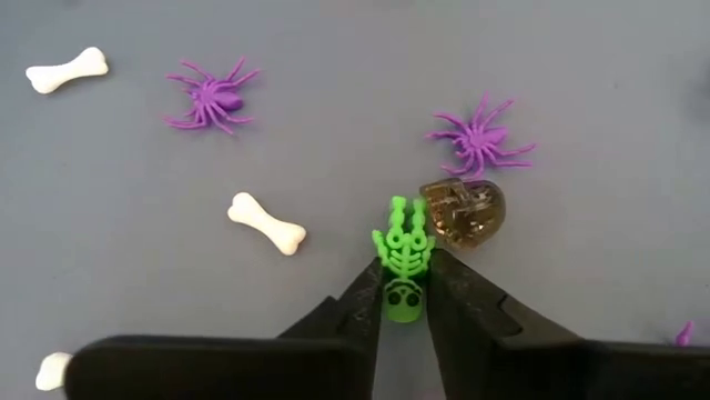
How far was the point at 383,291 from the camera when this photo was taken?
95mm

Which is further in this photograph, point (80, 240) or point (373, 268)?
point (80, 240)

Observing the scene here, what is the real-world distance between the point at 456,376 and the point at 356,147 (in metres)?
0.073

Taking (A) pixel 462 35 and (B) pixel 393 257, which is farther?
(A) pixel 462 35

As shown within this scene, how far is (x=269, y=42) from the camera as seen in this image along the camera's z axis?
127 mm

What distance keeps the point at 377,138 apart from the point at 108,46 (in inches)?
4.09

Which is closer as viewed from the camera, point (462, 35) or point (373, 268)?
point (373, 268)

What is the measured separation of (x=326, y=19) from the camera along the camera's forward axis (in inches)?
5.04

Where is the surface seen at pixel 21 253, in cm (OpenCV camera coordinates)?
(-10.7, 1.6, 11.3)

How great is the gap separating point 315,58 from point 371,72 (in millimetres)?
20

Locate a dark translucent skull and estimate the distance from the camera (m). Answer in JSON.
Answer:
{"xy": [464, 211], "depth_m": 0.101}

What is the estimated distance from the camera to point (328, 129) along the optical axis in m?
0.119

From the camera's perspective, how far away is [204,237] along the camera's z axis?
0.112 metres

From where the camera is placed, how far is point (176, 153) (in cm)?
11.8

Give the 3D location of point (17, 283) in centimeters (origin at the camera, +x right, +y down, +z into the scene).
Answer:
(-10.6, 2.5, 11.1)

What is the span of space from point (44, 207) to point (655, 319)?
7.53 inches

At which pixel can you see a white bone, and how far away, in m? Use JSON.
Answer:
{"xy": [266, 222], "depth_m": 0.109}

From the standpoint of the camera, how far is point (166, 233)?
0.113m

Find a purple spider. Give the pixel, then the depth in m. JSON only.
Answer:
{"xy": [478, 136], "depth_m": 0.114}

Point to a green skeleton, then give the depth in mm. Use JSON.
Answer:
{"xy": [404, 265], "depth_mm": 97}

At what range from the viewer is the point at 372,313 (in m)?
0.071
